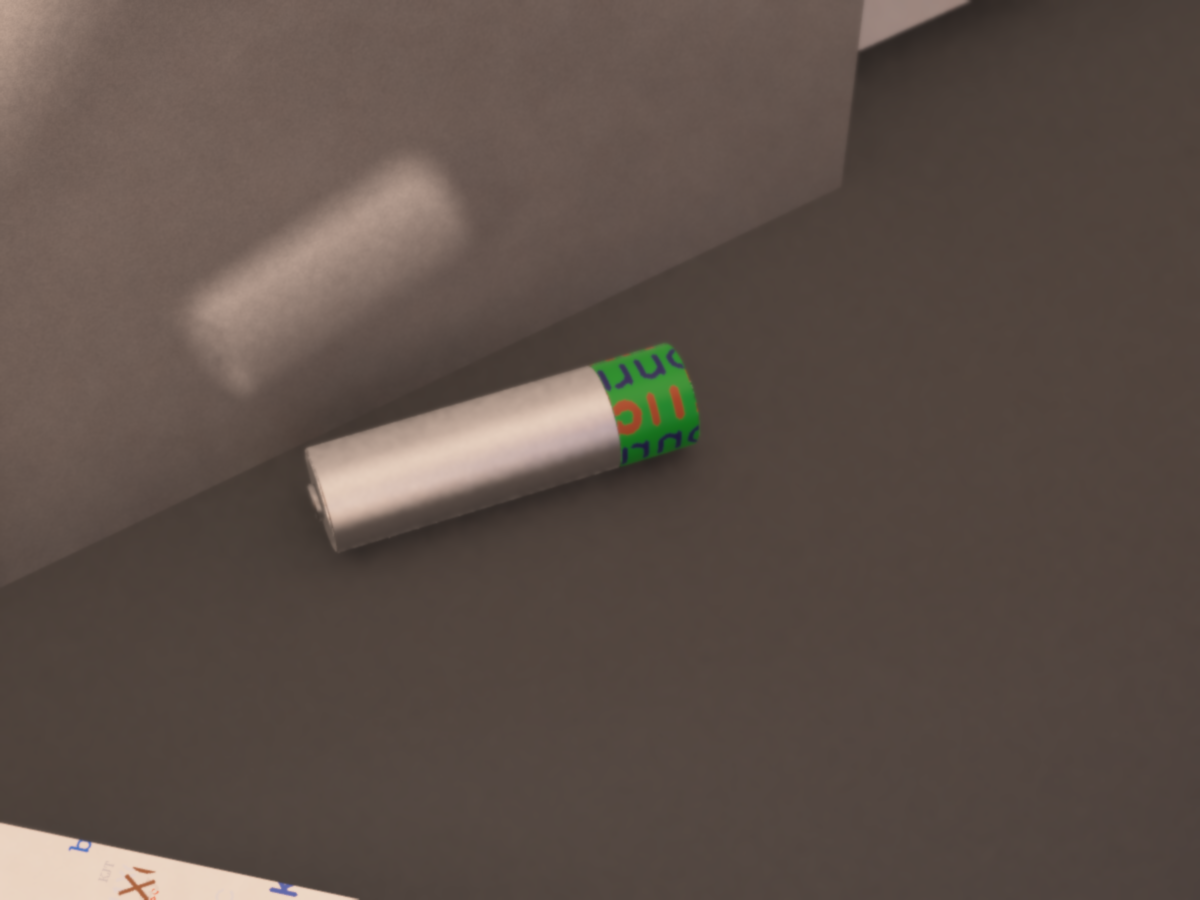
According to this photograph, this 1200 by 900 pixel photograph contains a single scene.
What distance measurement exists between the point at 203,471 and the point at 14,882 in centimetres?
8.3

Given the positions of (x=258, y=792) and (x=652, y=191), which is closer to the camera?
(x=258, y=792)

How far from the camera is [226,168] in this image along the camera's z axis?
28.6 cm

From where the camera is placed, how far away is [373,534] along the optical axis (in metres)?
0.32

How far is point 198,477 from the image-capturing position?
0.33 metres

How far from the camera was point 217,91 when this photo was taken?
0.28m

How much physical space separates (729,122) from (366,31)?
3.34 inches

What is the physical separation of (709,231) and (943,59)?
0.07 meters

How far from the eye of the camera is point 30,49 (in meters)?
0.25

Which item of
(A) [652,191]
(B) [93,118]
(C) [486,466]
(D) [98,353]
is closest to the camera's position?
(B) [93,118]

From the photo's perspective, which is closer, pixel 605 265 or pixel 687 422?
pixel 687 422

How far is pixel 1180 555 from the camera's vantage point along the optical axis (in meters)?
0.32

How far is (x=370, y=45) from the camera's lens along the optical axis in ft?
0.93

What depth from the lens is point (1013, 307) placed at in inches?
14.12

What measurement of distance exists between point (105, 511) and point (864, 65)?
18.2 centimetres

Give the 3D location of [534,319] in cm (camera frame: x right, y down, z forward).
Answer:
(-1.2, -2.4, 35.3)

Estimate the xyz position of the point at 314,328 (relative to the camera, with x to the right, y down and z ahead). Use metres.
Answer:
(-0.048, -0.020, 0.321)
